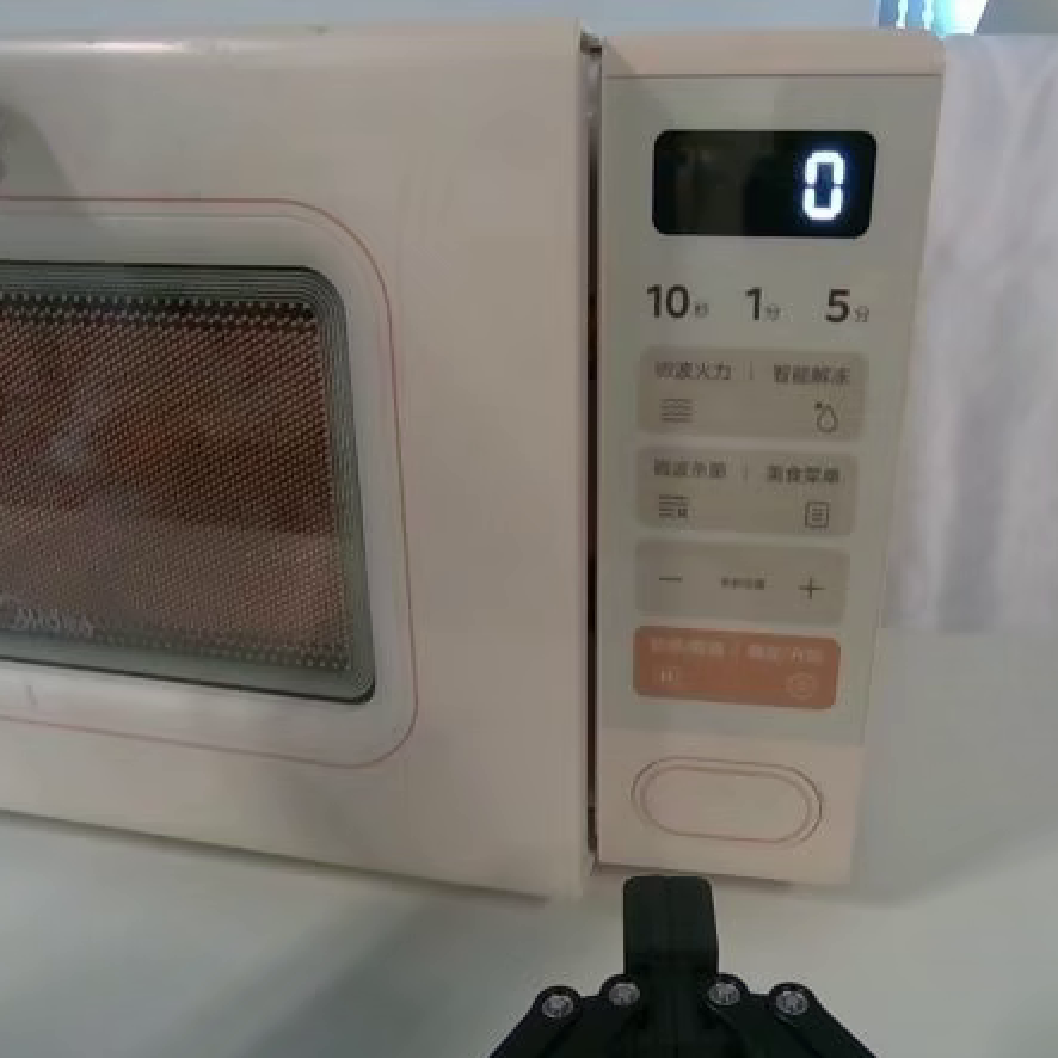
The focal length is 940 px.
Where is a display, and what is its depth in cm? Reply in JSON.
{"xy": [765, 180], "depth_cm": 22.6}
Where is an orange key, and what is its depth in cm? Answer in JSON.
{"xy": [741, 669], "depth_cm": 27.4}
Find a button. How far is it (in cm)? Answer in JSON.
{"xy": [729, 803], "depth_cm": 29.2}
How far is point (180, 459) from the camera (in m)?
0.278
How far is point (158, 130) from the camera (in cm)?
23.9
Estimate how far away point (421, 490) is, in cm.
26.7
